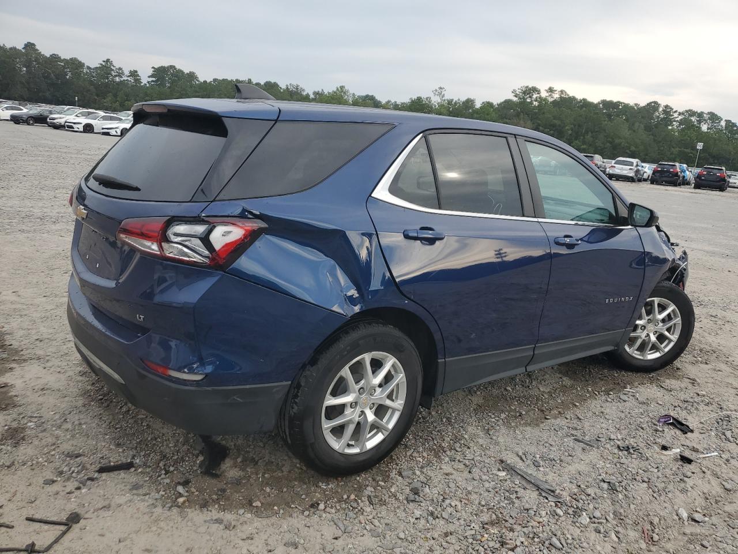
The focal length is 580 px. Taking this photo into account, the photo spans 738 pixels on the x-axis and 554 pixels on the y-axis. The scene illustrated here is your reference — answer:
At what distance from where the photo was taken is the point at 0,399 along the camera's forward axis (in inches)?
133

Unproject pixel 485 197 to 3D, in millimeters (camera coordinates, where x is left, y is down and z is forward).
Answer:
(-667, -456, 3307)

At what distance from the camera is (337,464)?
2.80 m

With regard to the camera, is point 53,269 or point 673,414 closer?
point 673,414

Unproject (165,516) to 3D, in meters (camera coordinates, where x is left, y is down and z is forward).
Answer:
(0.89, 1.04, 2.52)

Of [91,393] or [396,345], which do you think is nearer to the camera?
[396,345]

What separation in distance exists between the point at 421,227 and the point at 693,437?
90.0 inches

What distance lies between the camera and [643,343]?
461 centimetres

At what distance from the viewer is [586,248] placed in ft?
12.2

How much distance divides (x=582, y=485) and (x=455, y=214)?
156cm

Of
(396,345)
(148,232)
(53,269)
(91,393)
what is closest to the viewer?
(148,232)

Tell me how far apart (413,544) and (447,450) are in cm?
81

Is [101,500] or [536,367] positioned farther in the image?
[536,367]

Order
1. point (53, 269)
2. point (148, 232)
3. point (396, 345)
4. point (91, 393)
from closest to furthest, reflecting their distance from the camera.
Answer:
1. point (148, 232)
2. point (396, 345)
3. point (91, 393)
4. point (53, 269)

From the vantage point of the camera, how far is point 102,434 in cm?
311

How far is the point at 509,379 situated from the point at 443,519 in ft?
5.95

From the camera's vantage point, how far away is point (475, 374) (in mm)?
3352

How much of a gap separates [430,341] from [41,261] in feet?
16.4

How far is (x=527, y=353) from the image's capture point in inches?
141

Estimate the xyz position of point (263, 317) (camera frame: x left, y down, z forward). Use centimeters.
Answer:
(44, 17, 242)

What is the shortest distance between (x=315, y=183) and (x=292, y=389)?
0.94m

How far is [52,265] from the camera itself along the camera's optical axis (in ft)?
20.0

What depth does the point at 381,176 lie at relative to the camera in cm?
285
